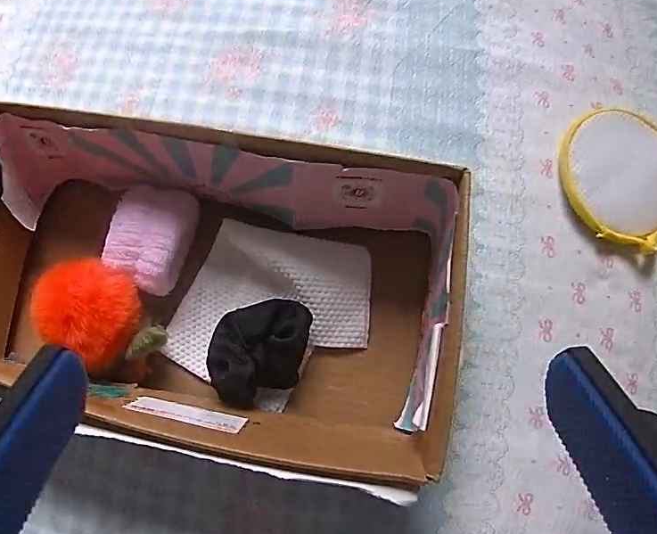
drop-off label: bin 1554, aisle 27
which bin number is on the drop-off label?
the label says bin 1554.

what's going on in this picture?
a gripper is over an open cardboard box holding a fluffy orange pompom, a pink cloth, a white textured sheet and a black scrunchie, with a round yellow-rimmed item off to the side on a patterned cloth.

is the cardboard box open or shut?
it's open, so you can see right inside.

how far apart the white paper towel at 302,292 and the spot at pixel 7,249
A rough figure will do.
9 inches

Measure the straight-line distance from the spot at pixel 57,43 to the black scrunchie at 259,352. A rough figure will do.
14 inches

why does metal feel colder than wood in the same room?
metal conducts heat away from your skin faster than wood does.

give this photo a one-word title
keepsakes

